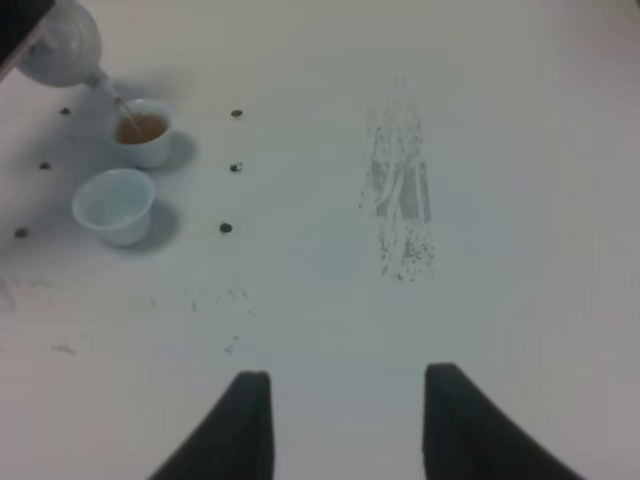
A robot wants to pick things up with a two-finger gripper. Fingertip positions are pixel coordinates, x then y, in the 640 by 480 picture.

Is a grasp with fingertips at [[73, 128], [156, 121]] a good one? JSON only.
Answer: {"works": false, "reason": "finger_hits_object"}

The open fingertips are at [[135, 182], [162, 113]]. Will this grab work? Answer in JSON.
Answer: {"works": true}

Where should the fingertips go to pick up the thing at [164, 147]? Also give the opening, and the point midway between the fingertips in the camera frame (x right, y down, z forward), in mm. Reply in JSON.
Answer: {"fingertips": [[93, 150], [197, 143]], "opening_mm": 87, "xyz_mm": [-146, -82, 512]}

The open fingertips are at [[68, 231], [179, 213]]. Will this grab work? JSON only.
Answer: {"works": true}

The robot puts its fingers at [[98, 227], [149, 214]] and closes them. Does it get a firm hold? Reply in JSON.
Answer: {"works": false, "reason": "too_narrow"}

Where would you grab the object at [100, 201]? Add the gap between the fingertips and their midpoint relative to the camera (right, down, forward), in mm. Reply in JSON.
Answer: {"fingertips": [[71, 241], [174, 202]], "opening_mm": 82, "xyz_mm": [-150, -17, 470]}

